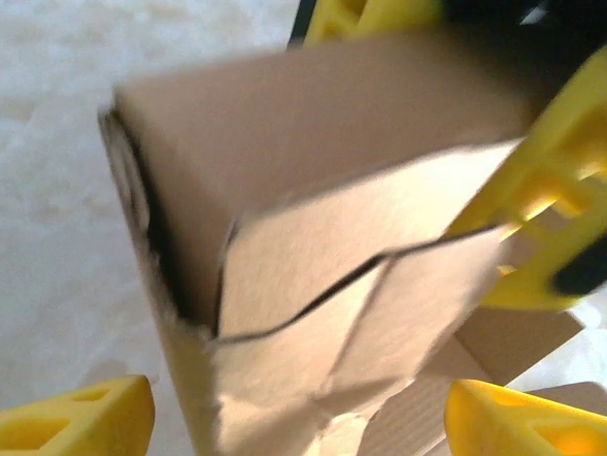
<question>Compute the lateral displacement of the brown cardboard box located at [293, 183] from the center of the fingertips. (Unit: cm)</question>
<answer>0.1 to the left</answer>
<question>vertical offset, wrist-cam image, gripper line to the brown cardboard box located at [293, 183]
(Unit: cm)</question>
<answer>5.9 up</answer>
